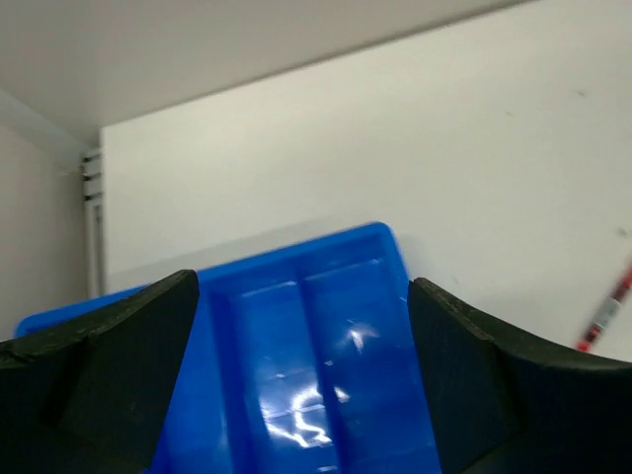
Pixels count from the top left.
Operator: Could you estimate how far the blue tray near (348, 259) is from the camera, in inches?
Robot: 15.0 in
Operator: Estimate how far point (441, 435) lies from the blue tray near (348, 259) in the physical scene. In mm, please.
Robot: 274 mm
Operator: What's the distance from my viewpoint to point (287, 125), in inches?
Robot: 18.5 in
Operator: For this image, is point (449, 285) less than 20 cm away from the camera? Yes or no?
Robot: no
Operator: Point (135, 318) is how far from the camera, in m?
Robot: 0.102 m
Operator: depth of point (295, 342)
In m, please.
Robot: 0.383 m
